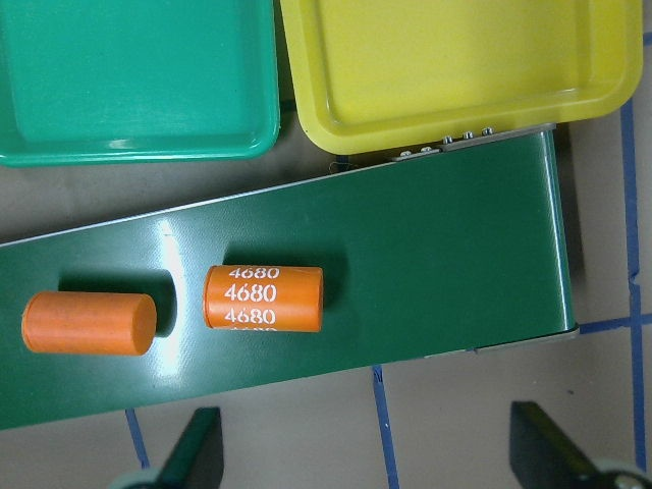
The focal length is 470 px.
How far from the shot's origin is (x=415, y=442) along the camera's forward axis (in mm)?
458

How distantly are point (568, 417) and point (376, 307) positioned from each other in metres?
0.240

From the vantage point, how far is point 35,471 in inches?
18.90

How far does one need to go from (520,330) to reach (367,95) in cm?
22.3

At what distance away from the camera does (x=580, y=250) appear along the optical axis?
416 millimetres

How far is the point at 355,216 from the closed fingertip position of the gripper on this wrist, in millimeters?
205

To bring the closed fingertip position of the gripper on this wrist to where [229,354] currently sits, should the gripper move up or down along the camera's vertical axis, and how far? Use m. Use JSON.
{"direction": "down", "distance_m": 0.028}

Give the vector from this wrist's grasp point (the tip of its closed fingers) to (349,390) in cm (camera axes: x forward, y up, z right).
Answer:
(29.0, -8.1, 0.9)

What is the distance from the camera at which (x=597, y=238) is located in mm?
414

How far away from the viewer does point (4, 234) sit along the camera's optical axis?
43.3cm

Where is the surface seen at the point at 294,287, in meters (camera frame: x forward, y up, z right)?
(0.323, -0.029, -0.023)

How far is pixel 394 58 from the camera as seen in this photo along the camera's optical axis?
0.389 meters

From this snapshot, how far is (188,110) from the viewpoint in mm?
403

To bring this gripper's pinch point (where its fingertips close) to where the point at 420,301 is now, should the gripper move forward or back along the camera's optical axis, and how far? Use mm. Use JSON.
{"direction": "forward", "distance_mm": 198}

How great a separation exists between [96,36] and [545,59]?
0.371m

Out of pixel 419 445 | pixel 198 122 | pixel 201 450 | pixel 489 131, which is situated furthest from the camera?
pixel 419 445

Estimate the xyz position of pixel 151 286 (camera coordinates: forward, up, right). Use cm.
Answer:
(36.6, -3.3, -13.6)

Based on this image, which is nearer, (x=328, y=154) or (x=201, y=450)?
(x=201, y=450)

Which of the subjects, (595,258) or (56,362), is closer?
(56,362)

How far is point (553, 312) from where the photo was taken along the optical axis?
0.355 metres

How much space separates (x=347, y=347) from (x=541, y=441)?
0.248 metres

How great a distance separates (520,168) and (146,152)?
29.2cm

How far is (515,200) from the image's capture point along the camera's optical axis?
343 millimetres

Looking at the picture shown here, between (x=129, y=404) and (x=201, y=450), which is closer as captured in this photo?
(x=201, y=450)

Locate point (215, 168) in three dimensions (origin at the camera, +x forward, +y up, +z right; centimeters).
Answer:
(41.4, 6.7, -9.8)

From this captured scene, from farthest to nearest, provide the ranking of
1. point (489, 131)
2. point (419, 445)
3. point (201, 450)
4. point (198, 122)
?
point (419, 445), point (198, 122), point (489, 131), point (201, 450)

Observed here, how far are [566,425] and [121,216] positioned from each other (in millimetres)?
458
